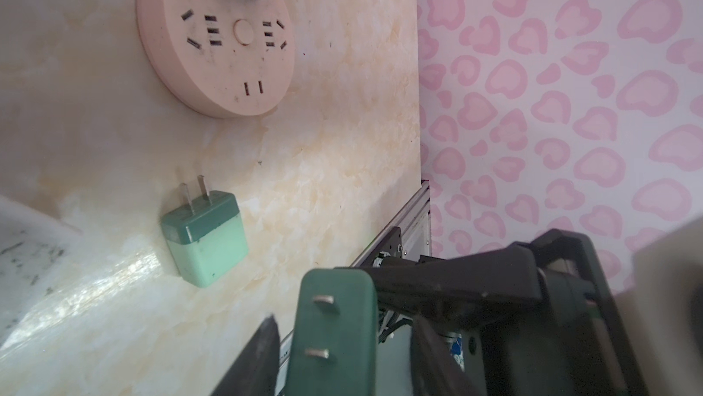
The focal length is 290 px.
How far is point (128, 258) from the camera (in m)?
0.164
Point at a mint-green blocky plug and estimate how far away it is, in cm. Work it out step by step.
Position in the image: (203, 229)
Endpoints: (185, 184), (224, 274)
Span in pixels = sqrt((224 - 185)^2 + (274 - 184)^2) = 98 px
Physical span ≈ 6.0 cm
Distance = focal length * physical span / span in pixels = 290 * 6.0 / 98 = 17.8 cm
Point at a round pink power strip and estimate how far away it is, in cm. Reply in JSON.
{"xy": [217, 40], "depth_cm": 17.2}
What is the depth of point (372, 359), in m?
0.071
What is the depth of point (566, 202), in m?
0.556
